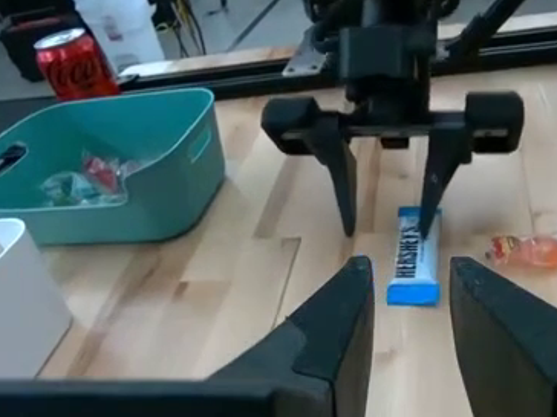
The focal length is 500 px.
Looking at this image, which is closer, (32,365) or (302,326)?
(302,326)

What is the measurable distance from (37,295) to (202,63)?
52.2cm

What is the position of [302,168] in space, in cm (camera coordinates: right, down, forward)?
(2.4, -3.8, 47.8)

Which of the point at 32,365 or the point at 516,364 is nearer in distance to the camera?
the point at 516,364

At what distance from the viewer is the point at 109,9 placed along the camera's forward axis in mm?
3416

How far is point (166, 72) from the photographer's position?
743 mm

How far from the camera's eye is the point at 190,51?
3.941ft

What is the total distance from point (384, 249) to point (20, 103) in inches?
149.15

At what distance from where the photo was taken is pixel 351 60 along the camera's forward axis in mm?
307

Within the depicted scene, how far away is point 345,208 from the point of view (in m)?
0.351

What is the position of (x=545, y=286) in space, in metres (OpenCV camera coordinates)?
(0.168, 0.050, 0.290)

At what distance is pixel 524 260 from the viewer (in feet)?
0.997

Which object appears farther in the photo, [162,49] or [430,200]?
[162,49]

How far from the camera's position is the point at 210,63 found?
0.783 m

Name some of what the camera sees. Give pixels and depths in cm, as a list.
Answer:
- bar (412,251): 33.6 cm

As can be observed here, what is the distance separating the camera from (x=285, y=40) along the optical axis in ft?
10.933

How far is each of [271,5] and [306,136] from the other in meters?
3.639

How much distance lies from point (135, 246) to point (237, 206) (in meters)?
0.091
